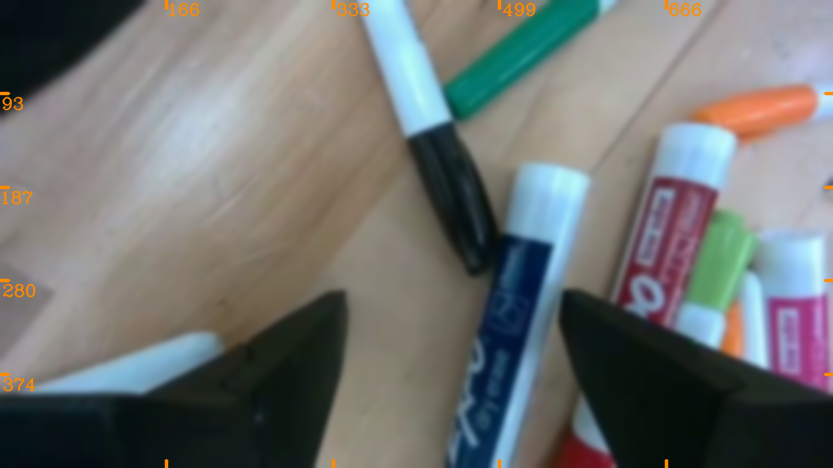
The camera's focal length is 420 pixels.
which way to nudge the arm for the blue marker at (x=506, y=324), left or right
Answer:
right
